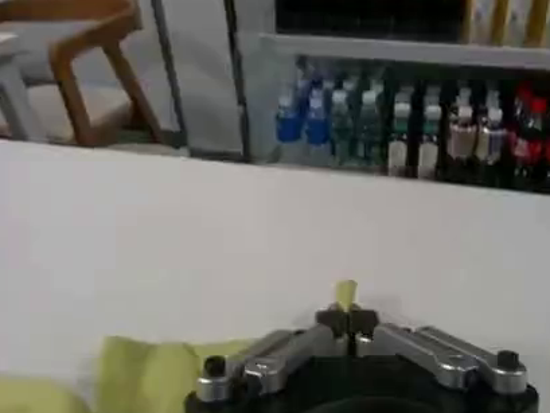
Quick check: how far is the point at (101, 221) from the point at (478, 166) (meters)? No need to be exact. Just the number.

0.94

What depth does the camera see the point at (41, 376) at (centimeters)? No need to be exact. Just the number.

22

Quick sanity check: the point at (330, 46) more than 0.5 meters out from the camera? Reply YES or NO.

YES

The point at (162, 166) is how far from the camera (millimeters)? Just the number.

392

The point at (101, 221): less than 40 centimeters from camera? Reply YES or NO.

YES

